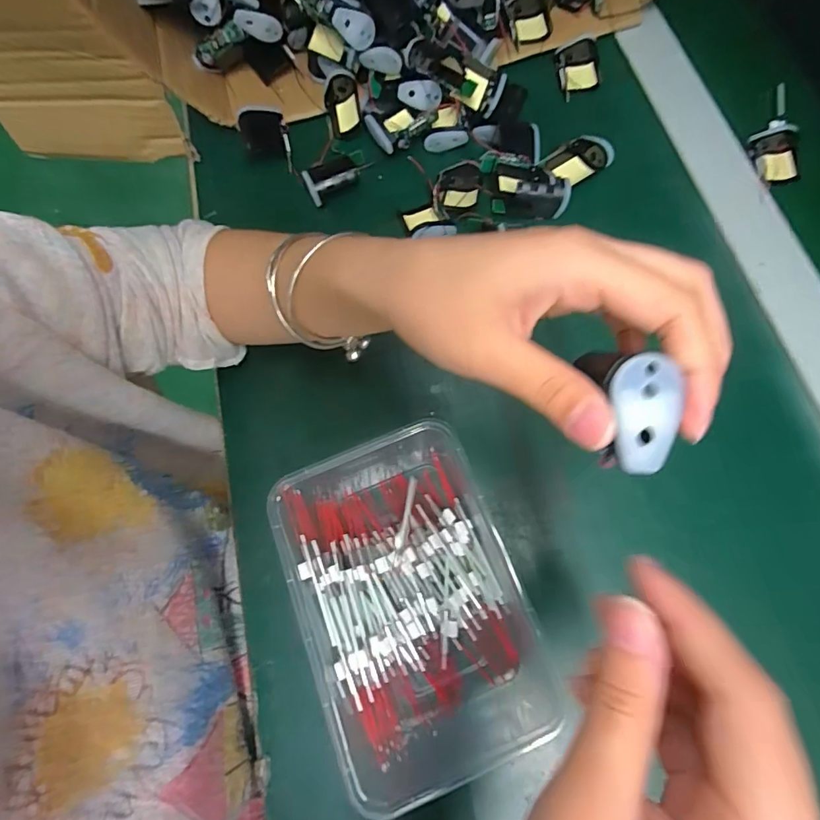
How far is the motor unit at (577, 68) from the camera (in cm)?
42.4
